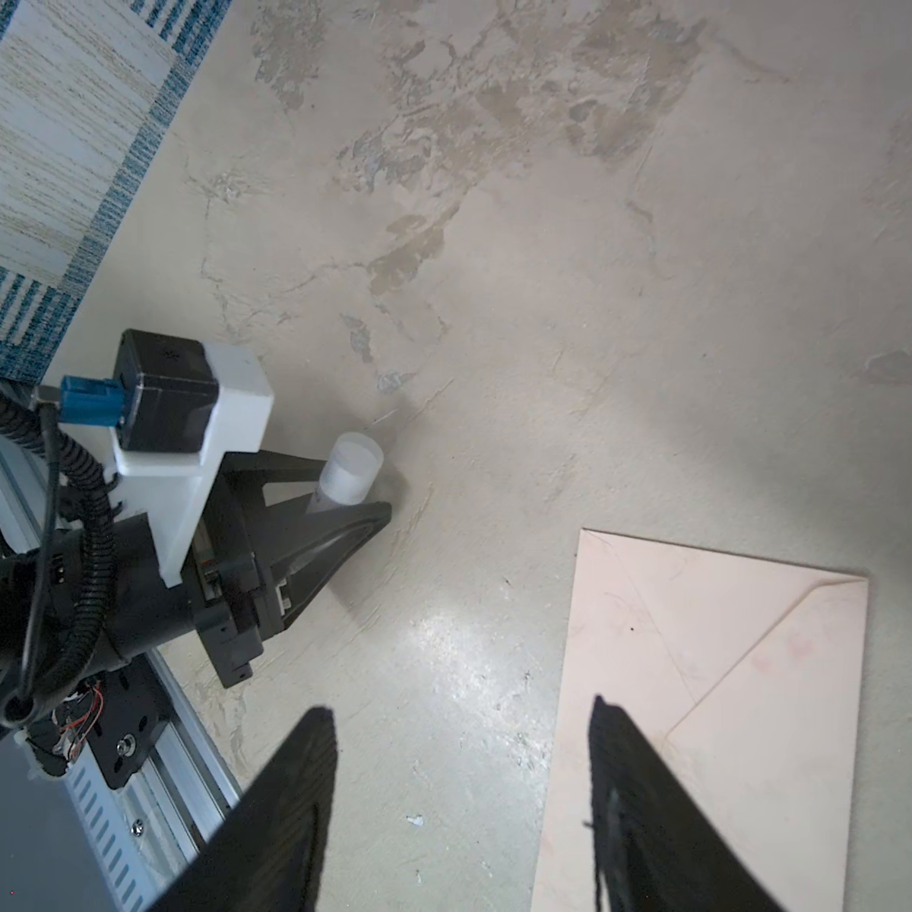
Operator: How far left/right must the TCP travel to sit in line with the envelope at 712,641?
Robot: right 10.7 centimeters
Operator: What's the left-right separation from the fingertips to the small white tube at 358,457?
Robot: left 5.1 centimeters
Operator: Give the along-axis distance from the fingertip plane to the envelope.
Robot: 9.7 centimeters
